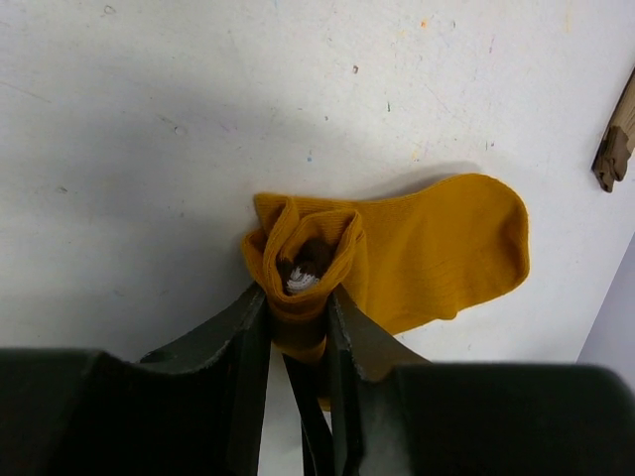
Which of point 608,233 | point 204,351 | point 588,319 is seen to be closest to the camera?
point 204,351

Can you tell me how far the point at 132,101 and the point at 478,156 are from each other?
0.192 meters

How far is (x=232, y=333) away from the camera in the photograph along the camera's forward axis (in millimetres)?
90

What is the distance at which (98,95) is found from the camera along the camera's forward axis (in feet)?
0.340

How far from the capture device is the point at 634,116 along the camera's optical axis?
13.82 inches

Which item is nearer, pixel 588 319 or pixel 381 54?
pixel 381 54

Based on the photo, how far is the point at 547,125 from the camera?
0.271 metres

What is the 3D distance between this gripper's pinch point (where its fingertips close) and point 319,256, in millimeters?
14

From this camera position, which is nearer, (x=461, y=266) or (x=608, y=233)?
(x=461, y=266)

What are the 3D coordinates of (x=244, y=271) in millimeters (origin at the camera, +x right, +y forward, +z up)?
(-28, 152, -12)

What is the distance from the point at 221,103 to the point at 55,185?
5.4cm

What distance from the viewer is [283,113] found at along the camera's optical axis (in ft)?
0.459

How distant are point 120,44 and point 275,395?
0.155 meters

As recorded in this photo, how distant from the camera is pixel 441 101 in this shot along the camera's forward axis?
192 millimetres

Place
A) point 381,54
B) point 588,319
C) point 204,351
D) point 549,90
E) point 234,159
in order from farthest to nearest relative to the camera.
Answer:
1. point 588,319
2. point 549,90
3. point 381,54
4. point 234,159
5. point 204,351

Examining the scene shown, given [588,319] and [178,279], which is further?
[588,319]

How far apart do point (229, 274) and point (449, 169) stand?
137mm

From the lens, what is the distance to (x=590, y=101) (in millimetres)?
306

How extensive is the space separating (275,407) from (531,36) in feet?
0.820

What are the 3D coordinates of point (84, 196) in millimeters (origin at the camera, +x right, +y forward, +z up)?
(-66, 109, 12)

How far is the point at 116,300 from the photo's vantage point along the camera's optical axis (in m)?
0.124

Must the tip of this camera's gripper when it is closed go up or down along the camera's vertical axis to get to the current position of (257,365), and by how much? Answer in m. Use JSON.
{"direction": "down", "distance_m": 0.023}

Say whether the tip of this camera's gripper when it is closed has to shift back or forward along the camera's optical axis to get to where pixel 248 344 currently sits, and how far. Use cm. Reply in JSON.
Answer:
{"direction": "back", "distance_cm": 4.5}

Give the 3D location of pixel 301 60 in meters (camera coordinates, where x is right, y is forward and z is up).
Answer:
(-0.005, 0.137, 0.064)

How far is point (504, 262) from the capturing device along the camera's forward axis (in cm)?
22.0

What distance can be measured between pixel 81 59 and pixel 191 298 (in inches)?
3.22

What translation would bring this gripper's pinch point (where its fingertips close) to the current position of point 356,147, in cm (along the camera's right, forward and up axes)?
(2.3, 1.8, 5.8)
